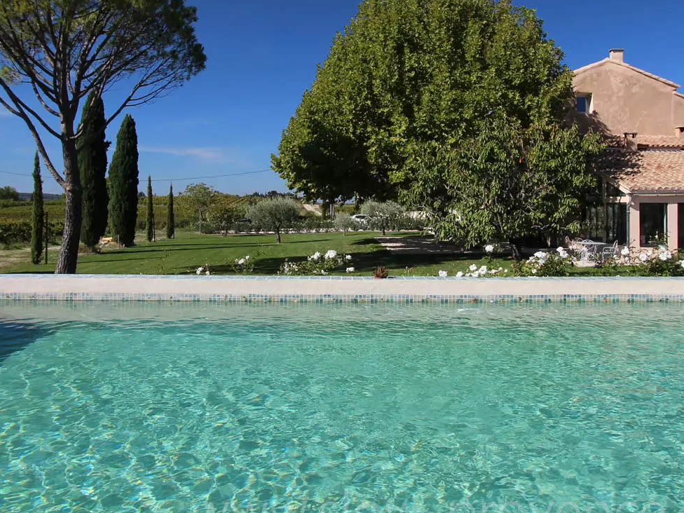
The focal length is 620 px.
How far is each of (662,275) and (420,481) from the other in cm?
1242

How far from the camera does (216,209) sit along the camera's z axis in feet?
141

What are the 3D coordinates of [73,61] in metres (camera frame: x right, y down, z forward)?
(-7.15, -5.23, 16.61)

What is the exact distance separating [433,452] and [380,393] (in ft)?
6.05

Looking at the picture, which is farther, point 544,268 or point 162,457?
point 544,268

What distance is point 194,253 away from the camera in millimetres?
25373

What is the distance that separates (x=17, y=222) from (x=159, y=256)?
12.1 meters

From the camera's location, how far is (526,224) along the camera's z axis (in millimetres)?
18766

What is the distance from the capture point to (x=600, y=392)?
7.39 metres

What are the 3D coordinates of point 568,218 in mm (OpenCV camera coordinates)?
(7594, -1292, 20605)

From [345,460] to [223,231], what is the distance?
116 feet

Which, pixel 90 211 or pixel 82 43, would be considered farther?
pixel 90 211

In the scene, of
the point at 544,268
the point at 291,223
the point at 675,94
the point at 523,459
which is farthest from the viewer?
the point at 291,223

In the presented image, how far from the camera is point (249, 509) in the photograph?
4.67 meters

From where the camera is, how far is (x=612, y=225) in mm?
23926

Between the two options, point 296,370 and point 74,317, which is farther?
point 74,317

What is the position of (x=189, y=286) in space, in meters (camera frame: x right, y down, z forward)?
(-3.31, 0.63, 13.81)

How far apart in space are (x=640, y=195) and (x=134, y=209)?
24.6 metres

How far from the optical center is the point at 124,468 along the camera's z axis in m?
5.37

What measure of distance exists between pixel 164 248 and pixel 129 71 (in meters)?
12.8

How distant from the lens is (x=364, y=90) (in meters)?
20.9

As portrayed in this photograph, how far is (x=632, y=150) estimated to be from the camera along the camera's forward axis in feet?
82.0

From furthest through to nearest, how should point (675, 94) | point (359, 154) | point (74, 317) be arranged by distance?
point (675, 94), point (359, 154), point (74, 317)
